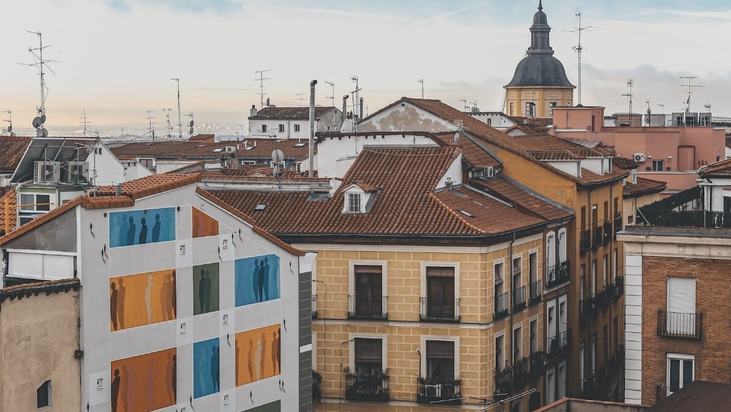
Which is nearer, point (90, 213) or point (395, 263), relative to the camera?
point (90, 213)

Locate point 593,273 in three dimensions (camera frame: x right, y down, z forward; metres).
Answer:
(9.56, 2.84, 53.62)

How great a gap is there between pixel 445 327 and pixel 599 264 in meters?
15.5

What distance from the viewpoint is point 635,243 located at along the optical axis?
34929 millimetres

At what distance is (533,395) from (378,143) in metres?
10.9

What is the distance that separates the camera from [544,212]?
155 ft

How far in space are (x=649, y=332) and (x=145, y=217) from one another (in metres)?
14.3

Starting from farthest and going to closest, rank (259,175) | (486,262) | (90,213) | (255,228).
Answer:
1. (259,175)
2. (486,262)
3. (255,228)
4. (90,213)

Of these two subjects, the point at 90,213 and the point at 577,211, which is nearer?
the point at 90,213

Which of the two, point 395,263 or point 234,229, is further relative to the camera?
point 395,263

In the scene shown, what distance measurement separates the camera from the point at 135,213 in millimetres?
29924

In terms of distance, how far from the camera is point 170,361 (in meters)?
30.8

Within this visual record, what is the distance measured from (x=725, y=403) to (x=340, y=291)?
48.8 feet

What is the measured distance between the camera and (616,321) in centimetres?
5771

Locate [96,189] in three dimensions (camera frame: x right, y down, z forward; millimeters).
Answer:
(-6608, -396, 31517)

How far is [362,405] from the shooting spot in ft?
136

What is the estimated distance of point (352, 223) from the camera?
137ft

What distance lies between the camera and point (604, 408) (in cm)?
3603

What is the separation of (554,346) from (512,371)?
5.13 m

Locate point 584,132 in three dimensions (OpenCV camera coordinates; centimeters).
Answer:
(1357, -454, 7923)

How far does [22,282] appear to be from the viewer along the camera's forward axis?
2911 centimetres

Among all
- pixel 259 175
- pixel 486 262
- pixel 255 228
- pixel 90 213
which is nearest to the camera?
pixel 90 213

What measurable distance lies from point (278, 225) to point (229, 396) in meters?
10.4
